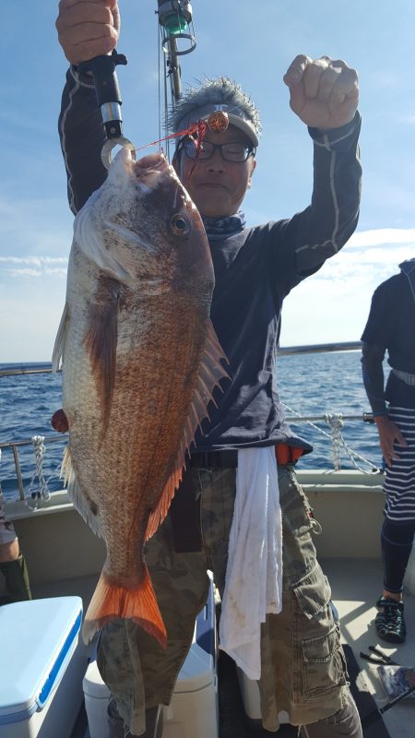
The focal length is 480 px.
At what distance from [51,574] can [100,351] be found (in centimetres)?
357

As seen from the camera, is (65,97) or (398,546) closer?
(65,97)

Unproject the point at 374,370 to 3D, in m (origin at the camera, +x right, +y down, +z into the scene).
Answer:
(1.25, 0.01, 3.63)

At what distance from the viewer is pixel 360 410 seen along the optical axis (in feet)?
55.3

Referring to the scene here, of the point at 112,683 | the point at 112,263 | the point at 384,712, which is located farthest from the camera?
the point at 384,712

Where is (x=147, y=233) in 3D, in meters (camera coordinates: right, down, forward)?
(-0.19, -0.42, 1.52)

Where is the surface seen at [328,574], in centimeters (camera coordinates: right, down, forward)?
(106, 180, 424)

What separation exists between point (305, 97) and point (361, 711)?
3078 millimetres

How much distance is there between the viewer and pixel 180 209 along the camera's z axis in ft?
5.10

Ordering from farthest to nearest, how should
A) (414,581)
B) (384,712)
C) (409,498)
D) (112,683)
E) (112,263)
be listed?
(414,581) > (409,498) > (384,712) > (112,683) > (112,263)

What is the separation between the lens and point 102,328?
4.68 feet

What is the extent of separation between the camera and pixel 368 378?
3.66 metres

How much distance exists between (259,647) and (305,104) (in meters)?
1.89

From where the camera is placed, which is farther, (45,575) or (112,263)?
(45,575)

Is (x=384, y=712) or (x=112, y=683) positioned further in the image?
(x=384, y=712)

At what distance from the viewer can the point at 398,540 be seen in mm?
3312

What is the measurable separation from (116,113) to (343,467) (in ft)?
29.0

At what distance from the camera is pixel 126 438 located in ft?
4.84

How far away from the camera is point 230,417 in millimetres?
1831

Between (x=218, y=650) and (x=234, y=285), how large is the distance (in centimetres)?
224

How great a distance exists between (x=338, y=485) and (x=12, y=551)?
2726 millimetres

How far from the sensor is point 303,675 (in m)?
1.78

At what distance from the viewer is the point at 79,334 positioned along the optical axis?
4.76 feet
